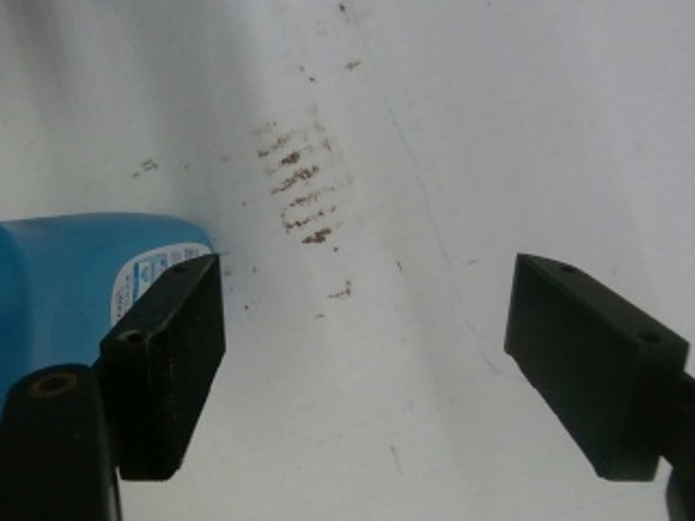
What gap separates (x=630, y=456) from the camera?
74mm

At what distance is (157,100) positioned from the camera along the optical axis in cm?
25.9

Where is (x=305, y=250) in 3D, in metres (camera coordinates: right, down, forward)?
(-0.024, -0.005, 0.261)

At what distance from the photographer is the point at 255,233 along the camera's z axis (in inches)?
10.27

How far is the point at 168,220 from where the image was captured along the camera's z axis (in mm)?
220

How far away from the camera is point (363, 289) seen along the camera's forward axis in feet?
0.856

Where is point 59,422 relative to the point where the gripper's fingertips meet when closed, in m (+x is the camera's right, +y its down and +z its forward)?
(-0.038, 0.014, -0.056)

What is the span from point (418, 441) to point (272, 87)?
211 mm

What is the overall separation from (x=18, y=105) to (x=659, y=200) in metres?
0.358

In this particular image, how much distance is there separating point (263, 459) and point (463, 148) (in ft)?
0.673

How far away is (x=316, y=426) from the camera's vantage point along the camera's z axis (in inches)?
10.42

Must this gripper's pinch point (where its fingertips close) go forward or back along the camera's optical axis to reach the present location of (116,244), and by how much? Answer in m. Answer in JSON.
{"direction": "forward", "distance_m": 0.045}

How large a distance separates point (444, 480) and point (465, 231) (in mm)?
139

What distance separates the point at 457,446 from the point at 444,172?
150mm

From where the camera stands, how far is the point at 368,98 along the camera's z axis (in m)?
0.256

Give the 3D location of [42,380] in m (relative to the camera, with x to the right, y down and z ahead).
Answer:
(-0.043, 0.017, 0.064)

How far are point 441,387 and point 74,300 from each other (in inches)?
7.69

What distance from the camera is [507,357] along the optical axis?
0.261 metres

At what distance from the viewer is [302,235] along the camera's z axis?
260 millimetres

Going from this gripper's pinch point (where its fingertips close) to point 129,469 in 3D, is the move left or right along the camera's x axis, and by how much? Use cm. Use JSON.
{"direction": "left", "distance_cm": 3.7}

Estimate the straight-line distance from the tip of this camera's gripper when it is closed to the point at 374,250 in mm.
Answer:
148

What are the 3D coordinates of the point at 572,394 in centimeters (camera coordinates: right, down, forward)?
(4.0, 2.4, 8.5)
